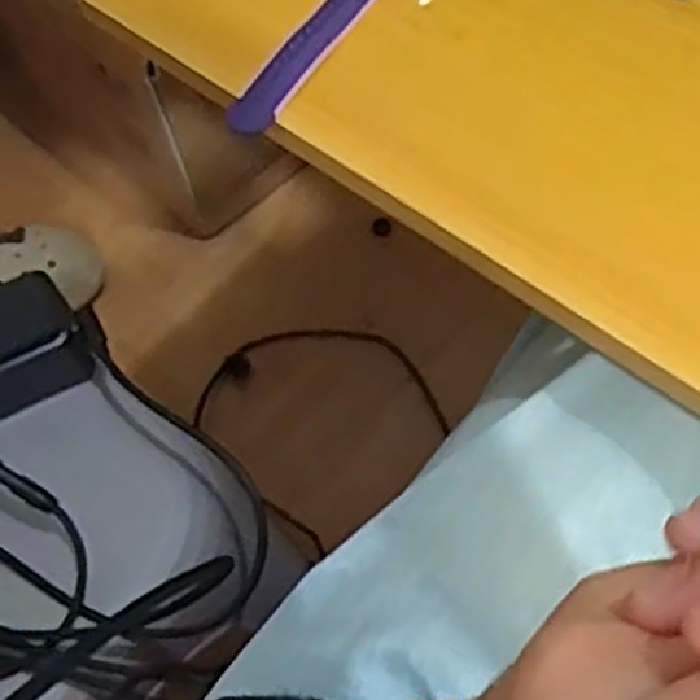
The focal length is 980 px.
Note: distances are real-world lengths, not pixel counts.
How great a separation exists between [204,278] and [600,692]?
906 millimetres

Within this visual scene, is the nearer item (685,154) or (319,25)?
(685,154)

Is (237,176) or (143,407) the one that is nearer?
(143,407)

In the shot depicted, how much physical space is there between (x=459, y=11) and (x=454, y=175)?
94 millimetres

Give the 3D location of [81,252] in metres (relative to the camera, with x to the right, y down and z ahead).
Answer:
(-0.258, -0.095, 0.972)

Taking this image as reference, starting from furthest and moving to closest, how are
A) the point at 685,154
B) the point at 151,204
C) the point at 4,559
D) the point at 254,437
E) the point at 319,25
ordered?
the point at 151,204, the point at 254,437, the point at 4,559, the point at 319,25, the point at 685,154

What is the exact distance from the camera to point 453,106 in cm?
41.4

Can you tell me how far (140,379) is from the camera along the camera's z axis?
38.90 inches

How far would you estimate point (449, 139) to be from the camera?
0.405 metres

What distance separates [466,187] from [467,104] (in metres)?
0.043

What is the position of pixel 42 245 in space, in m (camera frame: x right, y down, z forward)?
(-0.295, -0.101, 0.972)

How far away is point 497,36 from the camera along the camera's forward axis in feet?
1.420

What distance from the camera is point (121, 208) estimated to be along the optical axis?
1021mm

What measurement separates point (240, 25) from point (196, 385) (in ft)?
1.642

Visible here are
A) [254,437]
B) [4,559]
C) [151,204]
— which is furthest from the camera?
[151,204]

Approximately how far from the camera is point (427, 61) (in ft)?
1.401

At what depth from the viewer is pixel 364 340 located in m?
0.922

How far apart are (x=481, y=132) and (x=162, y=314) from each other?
0.661m

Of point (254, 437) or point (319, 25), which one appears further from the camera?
point (254, 437)

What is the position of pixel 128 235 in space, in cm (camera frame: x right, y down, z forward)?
(-22.5, -11.7, 102.5)

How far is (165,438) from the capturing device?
0.584m

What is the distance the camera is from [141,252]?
1.027 meters

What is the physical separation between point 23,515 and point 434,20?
1.165 feet
